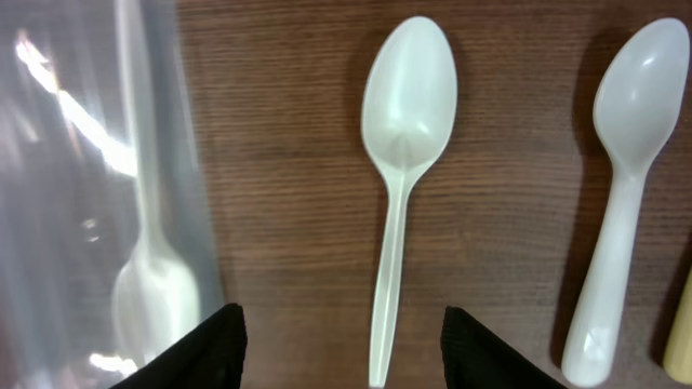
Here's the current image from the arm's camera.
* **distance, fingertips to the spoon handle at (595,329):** 13.1 cm
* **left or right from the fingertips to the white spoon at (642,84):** Right
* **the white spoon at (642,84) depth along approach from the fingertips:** 7.0 cm
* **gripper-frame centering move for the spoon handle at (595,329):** Right: 11.3 cm and down: 4.9 cm
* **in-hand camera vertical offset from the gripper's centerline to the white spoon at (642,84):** Up: 5.3 cm
